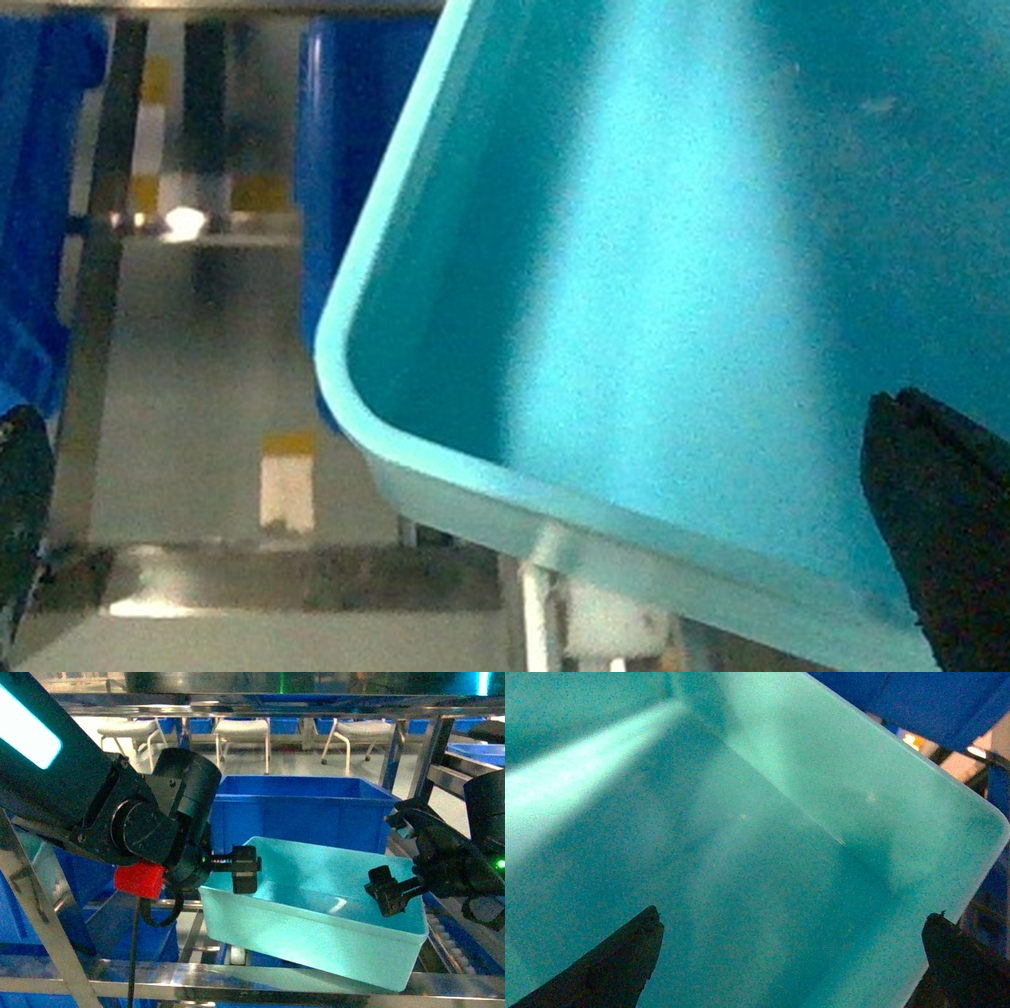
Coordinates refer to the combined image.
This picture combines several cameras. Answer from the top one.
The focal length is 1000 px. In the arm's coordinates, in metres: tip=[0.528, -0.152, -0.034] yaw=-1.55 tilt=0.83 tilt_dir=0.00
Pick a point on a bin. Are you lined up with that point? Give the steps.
Bin: at (780, 67)
Where the gripper would land, going straight down: (453, 445)
Offset right in the image ≈ 0.105 m
Offset up in the image ≈ 0.108 m
Image right, in the arm's axes = (cos(yaw), sin(yaw)) = (cos(-1.55), sin(-1.55)) = (0.021, -1.000)
Image up, in the arm's axes = (-sin(yaw), cos(yaw)) = (1.000, 0.021)
Move = offset right × image right + offset up × image up = 0.105 × (0.021, -1.000) + 0.108 × (1.000, 0.021) = (0.110, -0.103) m
Target = tip + move = (0.528, -0.152) + (0.110, -0.103) = (0.638, -0.255) m
Length of the move = √(0.110² + (-0.103)²) = 0.151 m
Lined up (within 0.02 m)? 0.151 ≥ 0.02, so no
